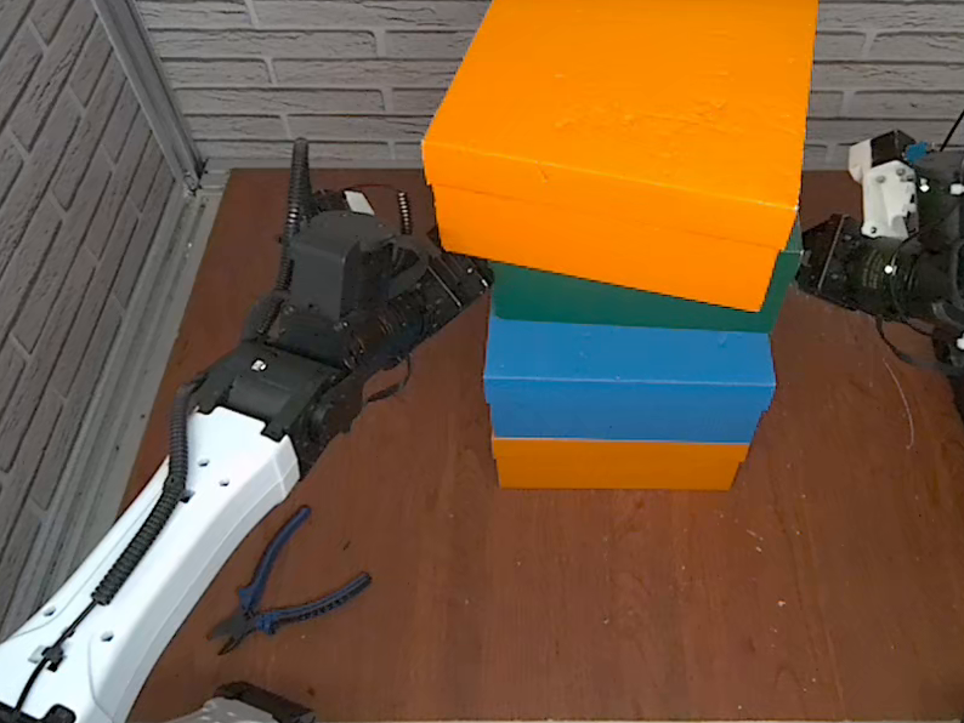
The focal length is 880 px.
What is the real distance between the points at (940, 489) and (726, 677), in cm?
31.2
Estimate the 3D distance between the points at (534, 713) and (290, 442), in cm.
43.1
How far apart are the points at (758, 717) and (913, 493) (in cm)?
28.8
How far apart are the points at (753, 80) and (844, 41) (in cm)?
56.0
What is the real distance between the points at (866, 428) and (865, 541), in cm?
13.3
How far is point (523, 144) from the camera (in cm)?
58.3
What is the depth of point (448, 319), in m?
0.691
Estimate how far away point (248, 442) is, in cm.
51.1
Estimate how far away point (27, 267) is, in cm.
89.7
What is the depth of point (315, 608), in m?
0.845
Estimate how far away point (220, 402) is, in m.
0.531
